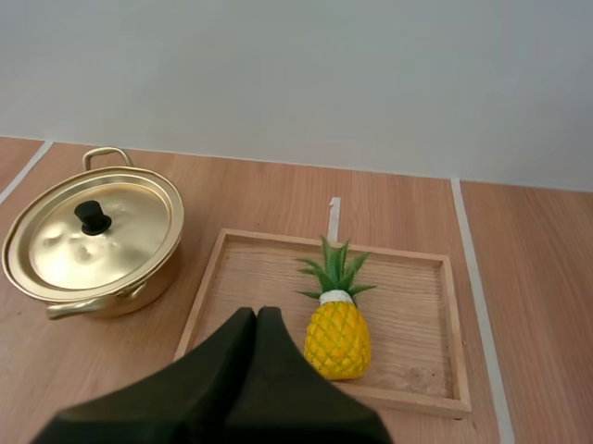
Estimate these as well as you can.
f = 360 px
**Question:** Hit the wooden tray at column 417, row 374 sideways toward the farthest side edge of the frame. Which way is that, left or right?
**Answer:** left

**Question:** Assuming x increases rightward, does the pot at column 91, row 247 have a smaller x-coordinate than the image's centre pixel?
**Answer:** yes

